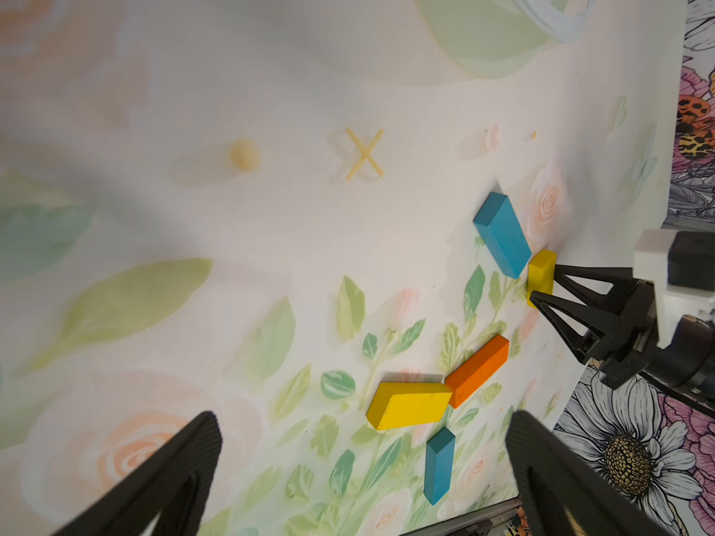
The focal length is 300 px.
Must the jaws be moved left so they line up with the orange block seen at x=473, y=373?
No
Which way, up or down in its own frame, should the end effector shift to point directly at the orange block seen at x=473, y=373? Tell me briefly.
The gripper should go down.
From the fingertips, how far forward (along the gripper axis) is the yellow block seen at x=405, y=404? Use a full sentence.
The axial distance from the jaws to the yellow block seen at x=405, y=404 is 9.9 cm.
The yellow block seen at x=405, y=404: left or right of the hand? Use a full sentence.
The yellow block seen at x=405, y=404 is positioned to the gripper's right.
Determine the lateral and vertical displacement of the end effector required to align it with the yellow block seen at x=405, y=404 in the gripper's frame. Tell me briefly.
It's 2.9 cm right and 11.3 cm down.
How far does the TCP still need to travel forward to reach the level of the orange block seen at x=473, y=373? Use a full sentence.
The along-axis distance from the fingertips to the orange block seen at x=473, y=373 works out to 15.0 cm.
